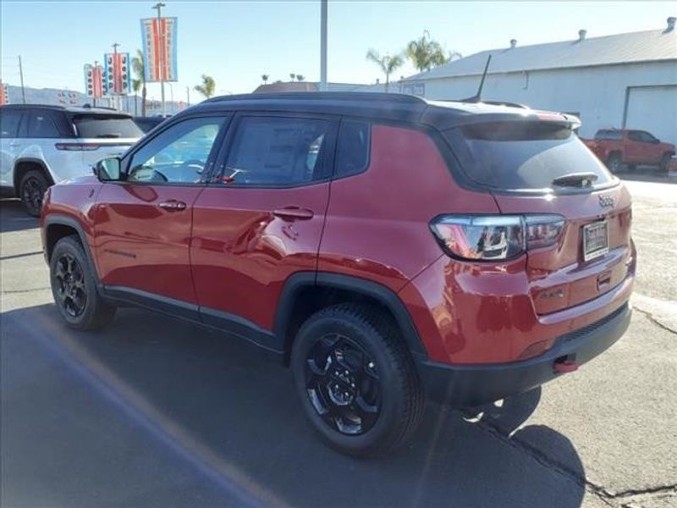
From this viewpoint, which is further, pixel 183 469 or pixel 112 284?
pixel 112 284

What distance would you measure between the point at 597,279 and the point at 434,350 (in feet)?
3.19

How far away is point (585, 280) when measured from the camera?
2875 millimetres

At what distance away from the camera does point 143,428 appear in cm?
335

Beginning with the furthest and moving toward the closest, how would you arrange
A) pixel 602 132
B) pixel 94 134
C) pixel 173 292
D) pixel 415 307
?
pixel 602 132, pixel 94 134, pixel 173 292, pixel 415 307

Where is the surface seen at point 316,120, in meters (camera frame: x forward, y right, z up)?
(3.25, -0.12, 0.74)

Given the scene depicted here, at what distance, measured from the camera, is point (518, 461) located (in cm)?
304

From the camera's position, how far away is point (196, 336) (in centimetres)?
475

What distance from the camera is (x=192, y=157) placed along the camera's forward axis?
390 centimetres

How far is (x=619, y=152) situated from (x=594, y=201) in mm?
23228

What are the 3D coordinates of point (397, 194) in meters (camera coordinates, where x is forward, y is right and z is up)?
(2.76, 0.28, 0.28)

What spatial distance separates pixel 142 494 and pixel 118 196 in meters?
2.24

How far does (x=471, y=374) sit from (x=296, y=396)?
146 centimetres

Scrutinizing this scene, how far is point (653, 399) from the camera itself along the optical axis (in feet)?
12.1

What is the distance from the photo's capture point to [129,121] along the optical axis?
34.0 ft

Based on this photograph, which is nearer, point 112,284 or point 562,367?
point 562,367

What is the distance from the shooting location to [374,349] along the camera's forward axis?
285 cm

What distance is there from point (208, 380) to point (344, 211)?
5.76ft

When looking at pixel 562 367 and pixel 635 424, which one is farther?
pixel 635 424

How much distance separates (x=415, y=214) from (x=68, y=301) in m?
3.49

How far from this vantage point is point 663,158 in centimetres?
2377

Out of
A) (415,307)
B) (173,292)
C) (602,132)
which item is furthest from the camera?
(602,132)

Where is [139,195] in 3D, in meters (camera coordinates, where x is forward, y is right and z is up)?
(4.07, -1.38, 0.41)
